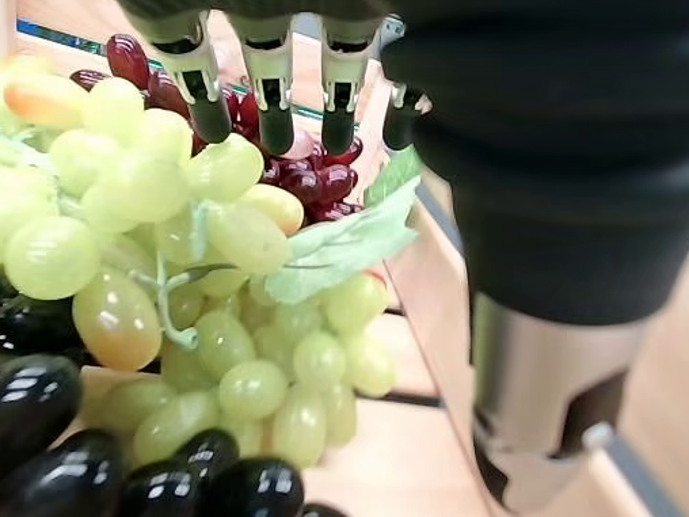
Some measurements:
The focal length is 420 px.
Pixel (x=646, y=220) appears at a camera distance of 5.3 cm.
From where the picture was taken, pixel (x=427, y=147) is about 6.5 cm away.
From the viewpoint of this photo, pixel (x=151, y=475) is 9.2 cm away.
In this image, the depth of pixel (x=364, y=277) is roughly 16.1 cm.
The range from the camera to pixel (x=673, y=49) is 4.3 cm.
